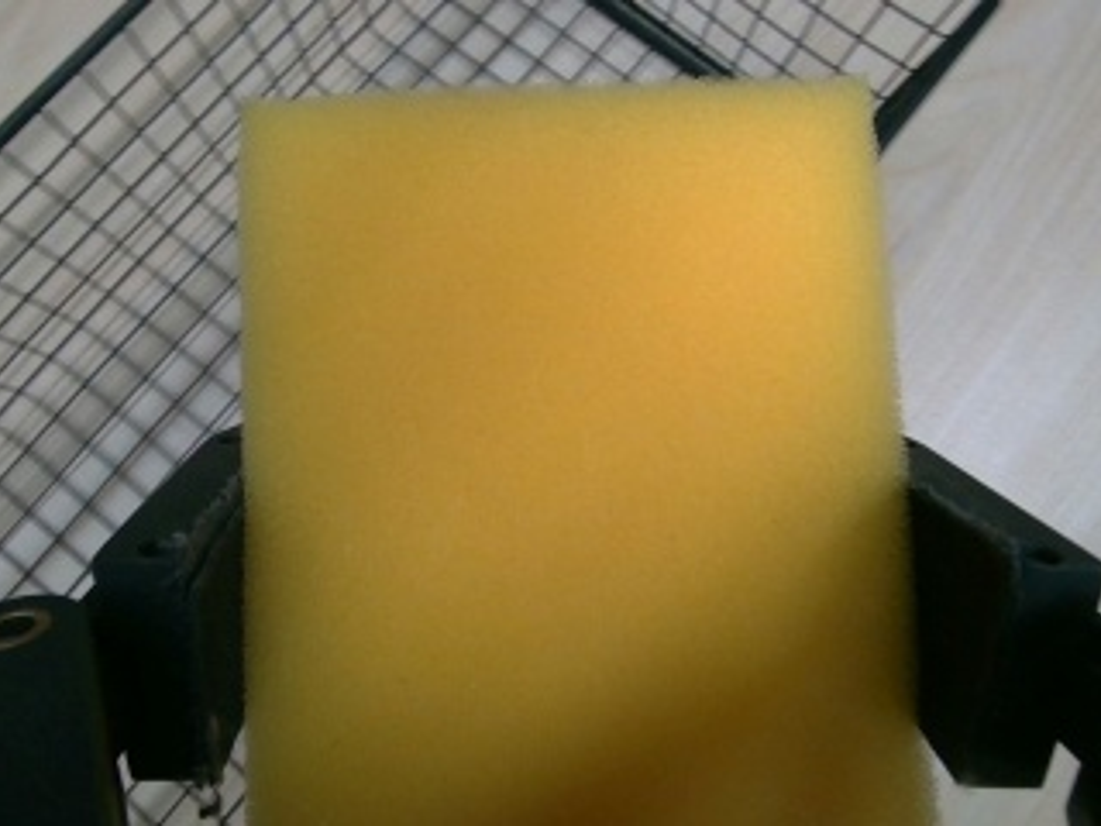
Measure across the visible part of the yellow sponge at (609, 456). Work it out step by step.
True size ~ 6.8 cm
Opposite edges: (247, 462), (904, 452)
Apparent size = sqrt((904 - 247)**2 + (462 - 452)**2) = 657 px
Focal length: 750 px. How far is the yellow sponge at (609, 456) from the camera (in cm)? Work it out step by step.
Distance from the camera = focal length * true size / apparent size = 750 * 6.8 / 657 = 7.8 cm
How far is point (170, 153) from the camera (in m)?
0.237
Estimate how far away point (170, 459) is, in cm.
22.2
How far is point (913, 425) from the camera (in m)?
0.223
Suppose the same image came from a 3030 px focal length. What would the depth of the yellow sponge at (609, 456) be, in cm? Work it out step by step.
Distance from the camera = focal length * true size / apparent size = 3030 * 6.8 / 657 = 31.4 cm
